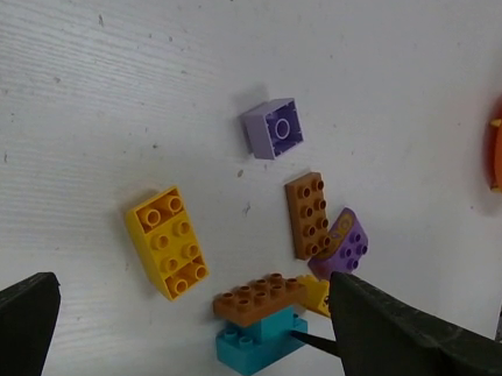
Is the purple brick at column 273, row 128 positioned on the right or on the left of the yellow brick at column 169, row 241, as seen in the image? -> Right.
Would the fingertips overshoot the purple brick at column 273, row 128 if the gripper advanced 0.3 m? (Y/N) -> Y.
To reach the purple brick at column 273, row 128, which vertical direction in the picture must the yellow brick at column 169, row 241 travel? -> Up.
